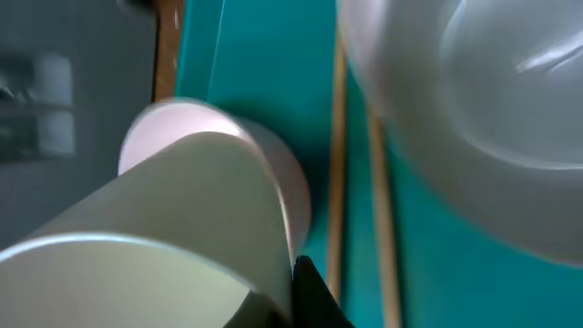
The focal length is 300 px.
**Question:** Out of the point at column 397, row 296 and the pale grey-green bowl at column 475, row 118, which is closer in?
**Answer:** The pale grey-green bowl at column 475, row 118 is the nearer one.

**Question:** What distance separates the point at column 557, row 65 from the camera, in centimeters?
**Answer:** 10.9 centimeters.

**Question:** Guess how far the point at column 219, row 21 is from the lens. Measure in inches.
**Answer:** Roughly 7.1 inches from the viewpoint.

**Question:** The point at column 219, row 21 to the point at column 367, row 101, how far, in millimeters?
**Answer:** roughly 105 millimeters

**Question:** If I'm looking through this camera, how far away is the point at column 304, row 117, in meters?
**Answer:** I'd say 0.166 meters.

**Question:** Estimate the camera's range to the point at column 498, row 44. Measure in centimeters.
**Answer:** About 11.5 centimeters.

